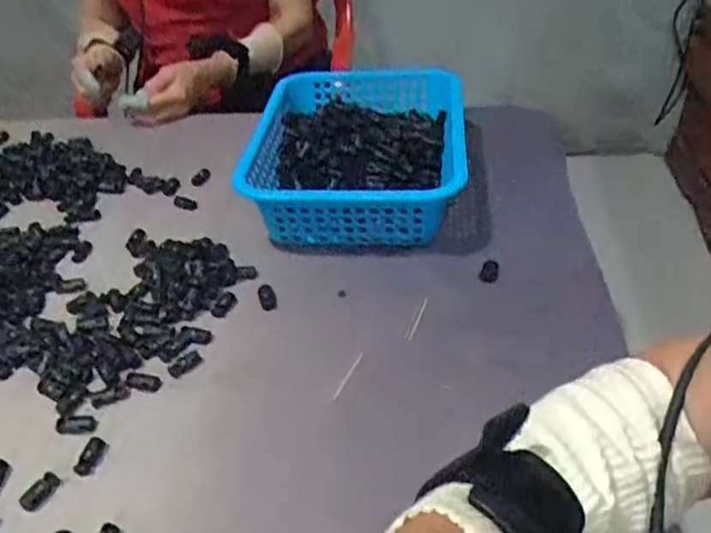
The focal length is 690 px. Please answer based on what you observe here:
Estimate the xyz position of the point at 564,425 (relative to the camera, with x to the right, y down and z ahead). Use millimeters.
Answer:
(83, 63, 273)

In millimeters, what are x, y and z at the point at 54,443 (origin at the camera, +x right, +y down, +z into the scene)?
(-220, 129, 503)

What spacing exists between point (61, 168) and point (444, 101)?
46.7cm

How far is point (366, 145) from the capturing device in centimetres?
73.4

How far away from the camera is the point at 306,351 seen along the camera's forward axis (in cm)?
59.0

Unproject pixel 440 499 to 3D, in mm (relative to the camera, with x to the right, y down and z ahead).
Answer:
(28, 76, 224)

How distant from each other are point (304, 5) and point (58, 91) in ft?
2.836

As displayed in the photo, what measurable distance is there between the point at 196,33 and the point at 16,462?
72.8 cm

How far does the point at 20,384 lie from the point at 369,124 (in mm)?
432

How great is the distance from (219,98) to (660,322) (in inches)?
41.05

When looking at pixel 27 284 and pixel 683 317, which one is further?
pixel 683 317

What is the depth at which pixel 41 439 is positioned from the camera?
507 mm

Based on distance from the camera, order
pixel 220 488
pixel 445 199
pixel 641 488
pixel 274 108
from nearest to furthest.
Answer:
1. pixel 641 488
2. pixel 220 488
3. pixel 445 199
4. pixel 274 108

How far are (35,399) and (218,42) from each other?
636 mm

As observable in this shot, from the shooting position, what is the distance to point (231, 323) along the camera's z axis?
23.59 inches

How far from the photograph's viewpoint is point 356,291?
63.4 centimetres

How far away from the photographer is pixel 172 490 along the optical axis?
1.554ft

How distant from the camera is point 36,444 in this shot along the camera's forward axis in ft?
1.650

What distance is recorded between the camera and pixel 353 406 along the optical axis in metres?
0.534

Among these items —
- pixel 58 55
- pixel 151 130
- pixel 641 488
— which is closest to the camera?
pixel 641 488

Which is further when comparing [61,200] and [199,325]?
[61,200]

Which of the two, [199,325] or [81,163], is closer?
[199,325]

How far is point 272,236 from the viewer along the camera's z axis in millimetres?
684
